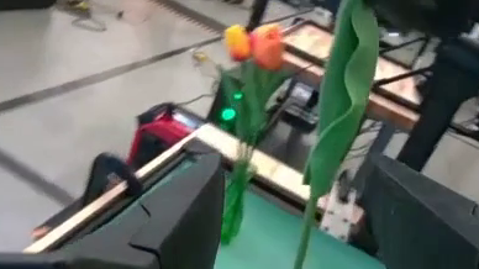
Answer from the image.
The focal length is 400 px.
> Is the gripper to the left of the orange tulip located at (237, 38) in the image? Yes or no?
no
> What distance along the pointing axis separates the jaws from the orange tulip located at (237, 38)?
Roughly 0.40m.
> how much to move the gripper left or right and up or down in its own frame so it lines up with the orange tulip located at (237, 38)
0.04m to the left, then 0.04m down.
